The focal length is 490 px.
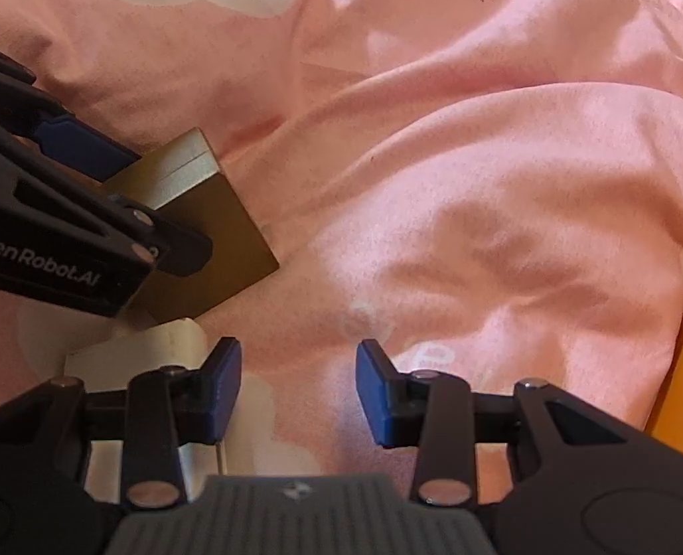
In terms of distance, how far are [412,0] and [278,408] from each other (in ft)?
0.79

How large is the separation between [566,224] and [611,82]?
0.12 meters

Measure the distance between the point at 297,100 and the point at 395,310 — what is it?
0.12 m

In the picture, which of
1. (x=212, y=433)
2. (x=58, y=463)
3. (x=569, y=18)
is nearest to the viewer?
(x=58, y=463)

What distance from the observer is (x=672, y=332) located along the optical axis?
0.20 metres

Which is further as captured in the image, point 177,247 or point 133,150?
point 133,150

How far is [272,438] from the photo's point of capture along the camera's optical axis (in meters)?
0.16

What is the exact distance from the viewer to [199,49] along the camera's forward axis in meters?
0.21

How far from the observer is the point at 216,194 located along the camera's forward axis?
0.18 meters

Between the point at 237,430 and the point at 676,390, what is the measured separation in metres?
0.19

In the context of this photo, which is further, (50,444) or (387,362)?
(387,362)

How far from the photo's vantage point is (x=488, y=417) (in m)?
0.09

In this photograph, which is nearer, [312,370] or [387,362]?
[387,362]

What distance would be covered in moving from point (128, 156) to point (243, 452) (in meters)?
0.13

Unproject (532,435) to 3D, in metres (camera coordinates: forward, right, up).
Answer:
(0.074, 0.031, -0.026)

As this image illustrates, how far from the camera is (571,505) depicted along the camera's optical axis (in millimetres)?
55

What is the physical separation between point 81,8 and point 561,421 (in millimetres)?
236

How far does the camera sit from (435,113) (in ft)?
0.76

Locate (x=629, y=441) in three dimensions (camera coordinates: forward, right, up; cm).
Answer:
(6.7, 4.6, -2.7)

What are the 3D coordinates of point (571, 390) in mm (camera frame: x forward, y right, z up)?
(187, 95, -48)

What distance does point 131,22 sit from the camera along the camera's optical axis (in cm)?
19.0

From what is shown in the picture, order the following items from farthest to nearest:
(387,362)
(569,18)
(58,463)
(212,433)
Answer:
(569,18) > (387,362) > (212,433) > (58,463)

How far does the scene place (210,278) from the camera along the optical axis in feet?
0.65
